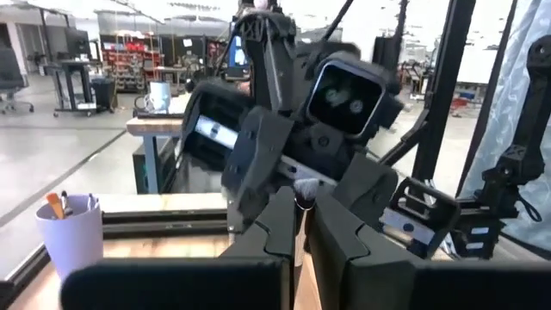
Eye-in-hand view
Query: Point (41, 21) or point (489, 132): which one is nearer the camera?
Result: point (489, 132)
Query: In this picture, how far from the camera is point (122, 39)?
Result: 4.44m
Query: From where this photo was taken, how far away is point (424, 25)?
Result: 3.97m
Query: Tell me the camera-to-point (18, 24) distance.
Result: 4.25m
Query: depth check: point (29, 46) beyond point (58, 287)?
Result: yes
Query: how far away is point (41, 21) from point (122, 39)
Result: 1.15m
